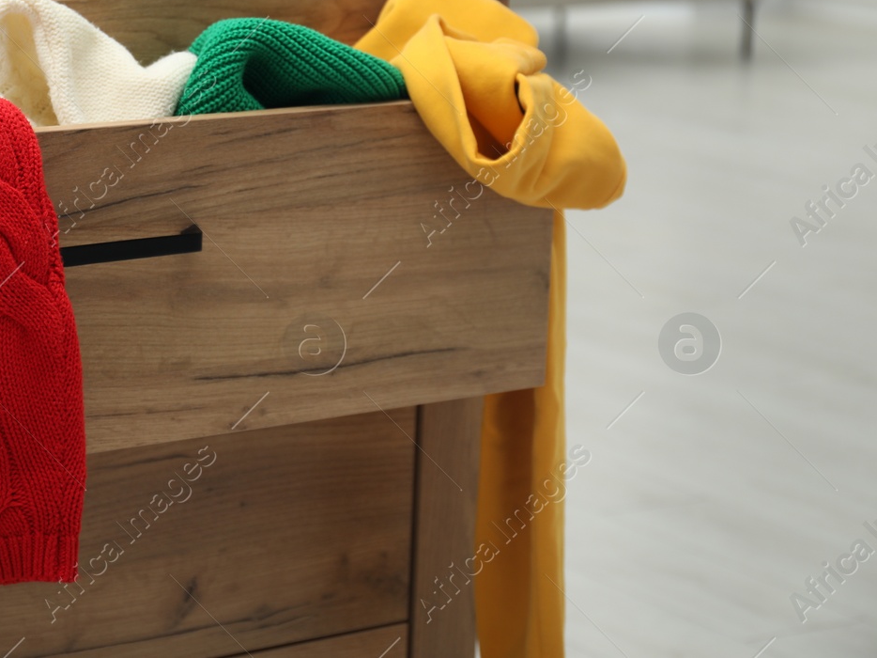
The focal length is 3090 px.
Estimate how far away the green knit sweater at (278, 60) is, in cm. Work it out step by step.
Edge pixels: (176, 106), (407, 90)
Physical span ~ 17.8 cm
Apparent span = sqrt((407 - 176)**2 + (106 - 90)**2) = 232 px
Distance from the camera = focal length * physical span / apparent span = 3090 * 17.8 / 232 = 237.1 cm
